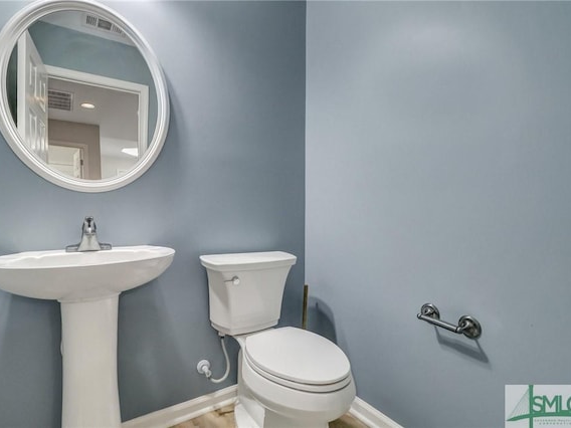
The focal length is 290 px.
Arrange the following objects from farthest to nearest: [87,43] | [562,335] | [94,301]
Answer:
[87,43], [94,301], [562,335]

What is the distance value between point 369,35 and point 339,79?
248 mm

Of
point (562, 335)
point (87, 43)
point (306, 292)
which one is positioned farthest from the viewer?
point (306, 292)

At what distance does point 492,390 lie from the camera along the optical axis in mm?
975

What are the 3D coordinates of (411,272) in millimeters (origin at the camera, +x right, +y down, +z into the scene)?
(537, 250, 1225)

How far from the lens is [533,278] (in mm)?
882

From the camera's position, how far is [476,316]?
3.34 feet

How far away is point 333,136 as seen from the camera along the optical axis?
1.63 metres

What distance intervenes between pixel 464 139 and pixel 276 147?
0.98m

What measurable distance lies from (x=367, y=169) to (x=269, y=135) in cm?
61

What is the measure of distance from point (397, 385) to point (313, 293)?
649 mm

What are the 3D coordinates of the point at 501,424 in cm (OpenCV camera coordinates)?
(72, 70, 96)

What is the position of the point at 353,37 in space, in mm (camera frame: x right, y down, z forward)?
(353, -918, 1500)

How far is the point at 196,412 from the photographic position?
1445mm

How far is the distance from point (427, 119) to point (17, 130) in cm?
159

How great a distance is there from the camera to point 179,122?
1.42 m

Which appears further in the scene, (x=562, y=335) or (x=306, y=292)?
(x=306, y=292)

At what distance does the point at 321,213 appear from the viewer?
5.65 ft

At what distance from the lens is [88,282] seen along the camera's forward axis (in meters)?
0.92

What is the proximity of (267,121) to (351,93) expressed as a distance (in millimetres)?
486

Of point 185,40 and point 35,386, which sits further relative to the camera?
point 185,40

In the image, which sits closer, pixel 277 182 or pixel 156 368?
pixel 156 368

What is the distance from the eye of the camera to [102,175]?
1.25 metres
